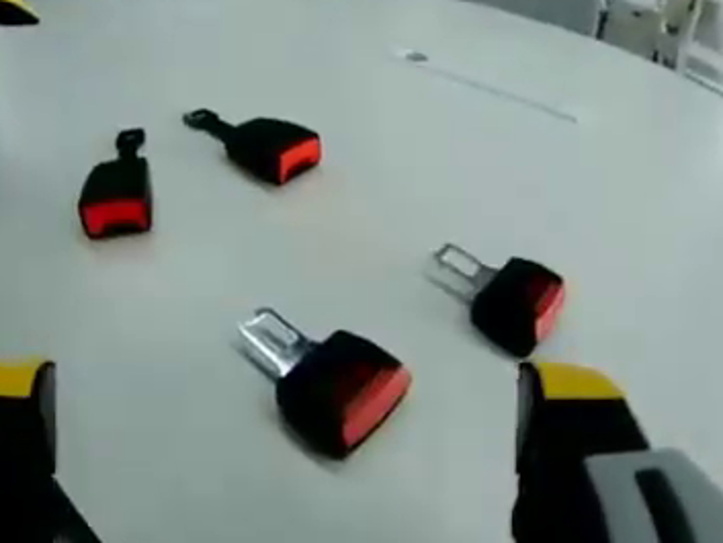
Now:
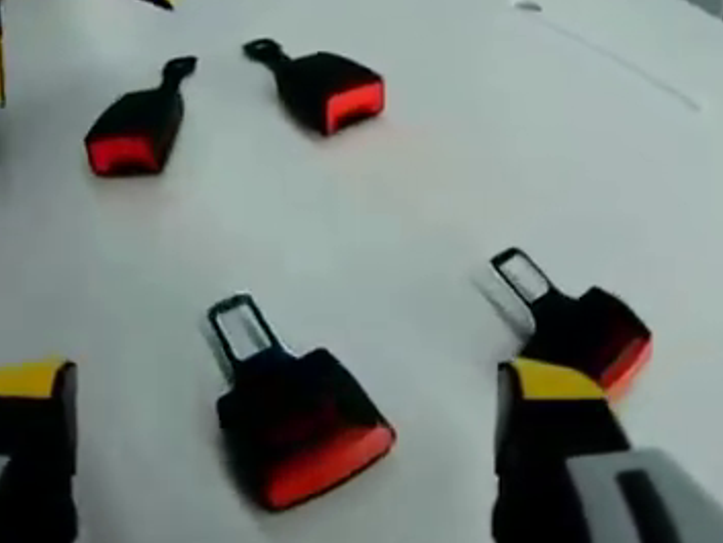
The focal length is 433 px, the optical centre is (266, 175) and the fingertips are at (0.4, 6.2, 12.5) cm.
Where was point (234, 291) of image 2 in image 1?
[255, 307]
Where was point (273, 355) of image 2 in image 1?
[301, 344]
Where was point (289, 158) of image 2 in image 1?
[252, 206]
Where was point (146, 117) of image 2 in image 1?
[131, 184]
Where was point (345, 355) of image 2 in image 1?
[356, 331]
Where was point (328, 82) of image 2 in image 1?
[274, 142]
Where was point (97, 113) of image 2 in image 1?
[79, 184]
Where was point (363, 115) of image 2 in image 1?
[306, 166]
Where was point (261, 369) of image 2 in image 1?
[299, 355]
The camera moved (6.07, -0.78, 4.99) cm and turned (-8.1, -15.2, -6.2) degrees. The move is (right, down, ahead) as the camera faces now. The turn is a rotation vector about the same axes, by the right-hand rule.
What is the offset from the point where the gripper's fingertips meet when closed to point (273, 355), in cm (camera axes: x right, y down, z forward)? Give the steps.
Same point in image 1: (301, 344)
Lens distortion: small
Corrected for the turn = (301, 344) rotated by (8.1, 15.2, 6.2) degrees = (402, 292)
Shift in x = 402 - 273 = 129 px
Pixels from centre = 402 - 266 = 136 px
Depth = (focal length · move right - pixels from centre · move ahead) / shift = (433 · 6.07 - 136 · 4.99) / 129 = (2628.31 - 678.64) / 129 = 1949.67 / 129 = 15.1 cm
Right of the camera ≈ 0.3 cm
Down from the camera ≈ 6.7 cm
Offset = (right, down, depth) - fingertips = (0.3, 6.7, 15.1) - (0.4, 6.2, 12.5) = (-0.1, 0.5, 2.6) cm
Between the fingers? no
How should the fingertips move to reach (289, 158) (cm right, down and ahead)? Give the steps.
Same point in image 1: (252, 206)
Lens distortion: small
Corrected for the turn = (252, 206) rotated by (8.1, 15.2, 6.2) degrees = (369, 149)
Shift in x = 369 - 289 = 80 px
Pixels from centre = 369 - 266 = 103 px
Depth = (focal length · move right - pixels from centre · move ahead) / shift = (433 · 6.07 - 103 · 4.99) / 80 = (2628.31 - 513.97) / 80 = 2114.34 / 80 = 26.4 cm
Right of the camera = (x - centre x) · depth / focal length = (289 - 266) · 26.4 / 433 = 1.4 cm
Down from the camera = (y - centre y) · depth / focal length = (158 - 175) · 26.4 / 433 = -1.0 cm
Offset = (right, down, depth) - fingertips = (1.4, -1.0, 26.4) - (0.4, 6.2, 12.5) = (1.0, -7.2, 13.9) cm
Between the fingers? no
